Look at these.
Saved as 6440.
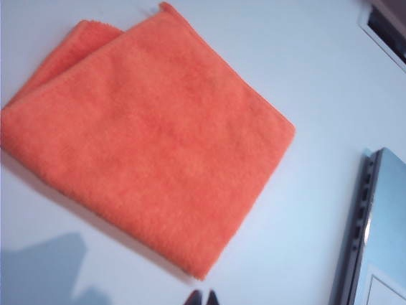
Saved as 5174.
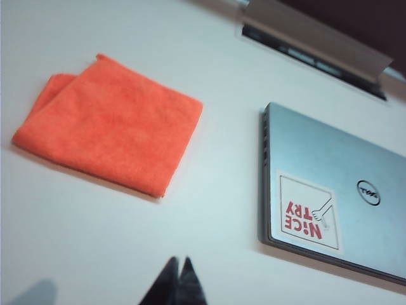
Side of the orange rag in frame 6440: left.
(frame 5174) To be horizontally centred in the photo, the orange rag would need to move right.
